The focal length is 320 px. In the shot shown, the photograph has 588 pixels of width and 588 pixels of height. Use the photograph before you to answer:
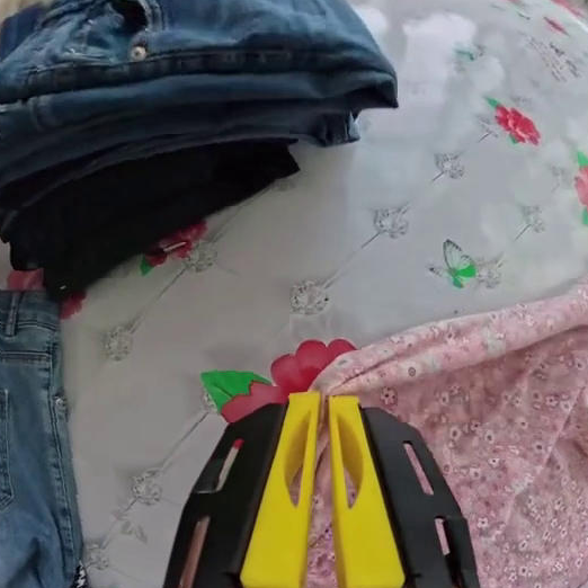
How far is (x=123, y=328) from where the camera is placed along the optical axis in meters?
0.316

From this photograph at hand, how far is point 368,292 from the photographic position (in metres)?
0.319

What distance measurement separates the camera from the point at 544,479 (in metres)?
0.249

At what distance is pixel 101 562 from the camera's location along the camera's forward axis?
0.783 ft

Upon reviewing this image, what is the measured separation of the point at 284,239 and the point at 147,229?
0.143 meters

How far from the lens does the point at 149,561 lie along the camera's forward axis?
0.241 m

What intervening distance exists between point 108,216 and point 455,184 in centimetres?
38.2

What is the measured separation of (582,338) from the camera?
0.945 feet

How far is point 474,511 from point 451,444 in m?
0.073

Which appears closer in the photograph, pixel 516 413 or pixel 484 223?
pixel 516 413

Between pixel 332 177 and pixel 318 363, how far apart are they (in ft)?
0.688

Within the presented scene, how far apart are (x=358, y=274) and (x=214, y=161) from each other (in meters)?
0.182

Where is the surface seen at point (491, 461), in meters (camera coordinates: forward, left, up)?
(0.242, -0.198, -0.154)

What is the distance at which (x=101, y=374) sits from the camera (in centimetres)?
30.2

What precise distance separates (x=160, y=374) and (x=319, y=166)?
28.3 centimetres

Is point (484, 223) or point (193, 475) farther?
point (484, 223)

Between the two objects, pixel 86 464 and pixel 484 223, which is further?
pixel 484 223

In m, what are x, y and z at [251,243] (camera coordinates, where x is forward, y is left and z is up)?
(0.336, 0.044, 0.053)

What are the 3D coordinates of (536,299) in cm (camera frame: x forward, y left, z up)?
(31.9, -29.0, 1.4)

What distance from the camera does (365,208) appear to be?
34.7 cm

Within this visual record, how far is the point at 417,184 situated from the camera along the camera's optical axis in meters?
0.358
